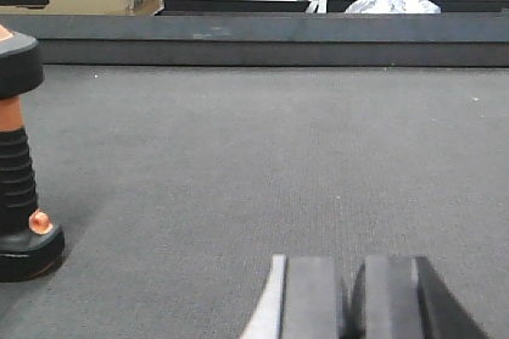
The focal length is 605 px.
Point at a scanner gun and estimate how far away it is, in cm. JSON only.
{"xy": [3, 170], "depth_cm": 38.9}
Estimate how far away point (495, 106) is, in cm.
75.7
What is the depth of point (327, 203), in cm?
51.0
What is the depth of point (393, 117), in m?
0.716
